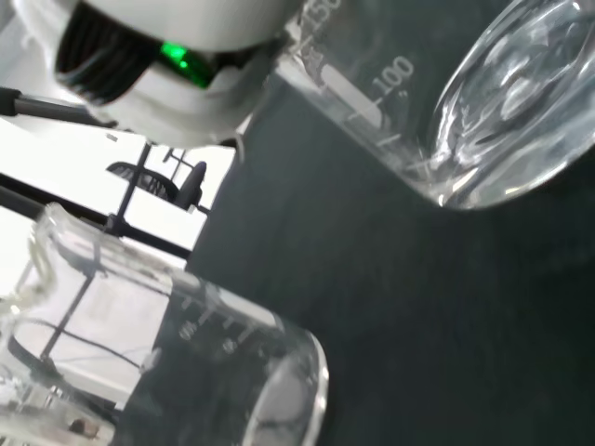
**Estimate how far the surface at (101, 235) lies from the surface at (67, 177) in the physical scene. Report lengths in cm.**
Around 189.9 cm, point to point.

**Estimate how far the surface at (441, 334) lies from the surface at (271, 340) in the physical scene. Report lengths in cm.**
Around 6.0 cm, point to point.

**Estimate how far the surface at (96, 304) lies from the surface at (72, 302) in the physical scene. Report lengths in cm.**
Around 0.6 cm, point to point.

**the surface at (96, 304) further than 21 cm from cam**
No

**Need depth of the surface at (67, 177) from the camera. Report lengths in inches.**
It's 75.6 in away.

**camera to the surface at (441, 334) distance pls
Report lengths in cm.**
The depth is 14.0 cm.

